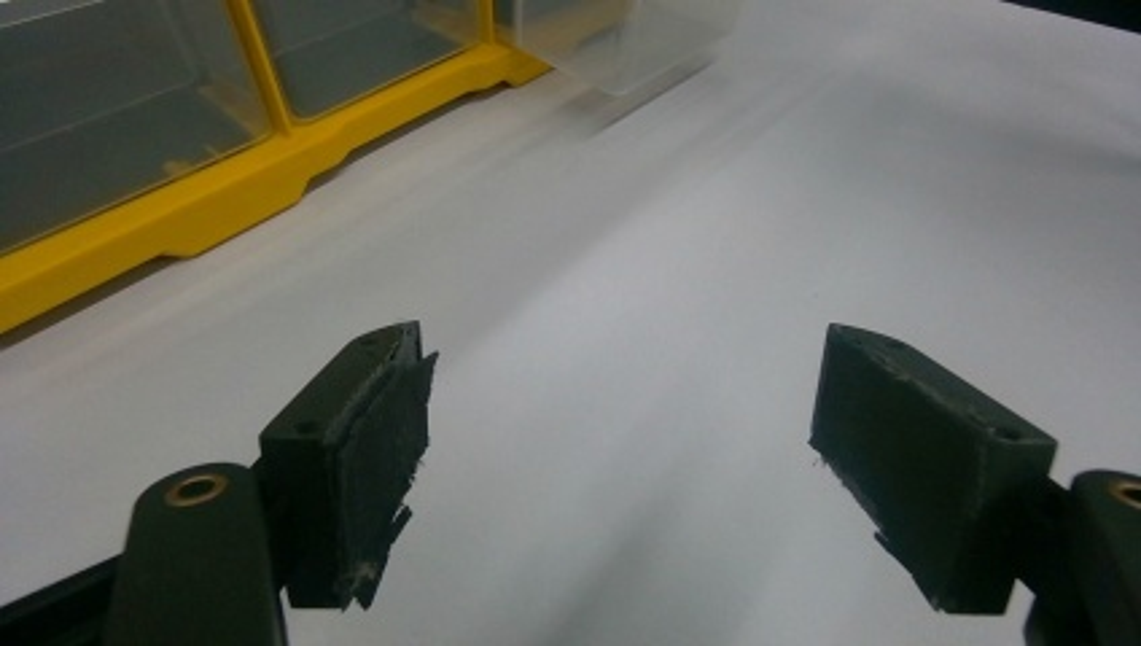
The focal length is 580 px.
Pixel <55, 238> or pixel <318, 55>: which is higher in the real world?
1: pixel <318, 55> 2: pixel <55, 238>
1
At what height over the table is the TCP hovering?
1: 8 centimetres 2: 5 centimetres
1
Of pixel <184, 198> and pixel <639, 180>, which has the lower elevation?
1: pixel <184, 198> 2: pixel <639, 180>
2
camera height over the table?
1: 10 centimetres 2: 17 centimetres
2
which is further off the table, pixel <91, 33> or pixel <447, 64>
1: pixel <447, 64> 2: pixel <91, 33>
2
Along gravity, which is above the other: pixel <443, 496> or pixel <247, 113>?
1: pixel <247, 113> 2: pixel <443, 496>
1
